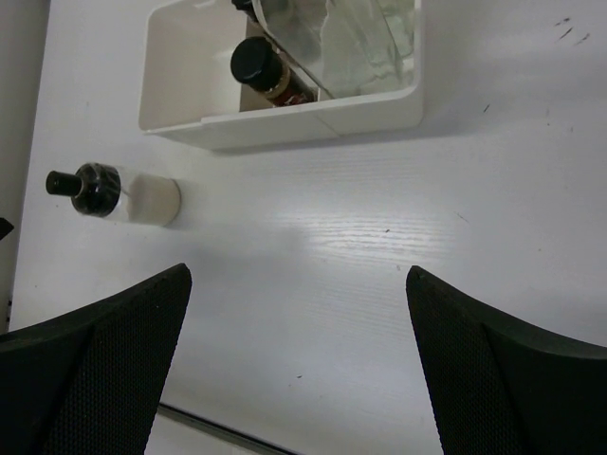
measured distance the tray seen at (313, 122) to the point at (367, 366): 23.1 cm
the whitish jar seen at (134, 198) z distance from camera: 42.0 cm
real distance the point at (290, 327) to the whitish jar seen at (134, 198): 22.8 cm
the point at (338, 341) to the point at (434, 209) straight line: 15.7 cm
the tray seen at (313, 122) depth (from camera): 33.4 cm
deeper object, the point at (338, 341) vs the point at (557, 155): the point at (338, 341)
the point at (290, 327) z distance from camera: 39.0 cm
depth margin the point at (434, 209) over the point at (119, 416): 24.1 cm
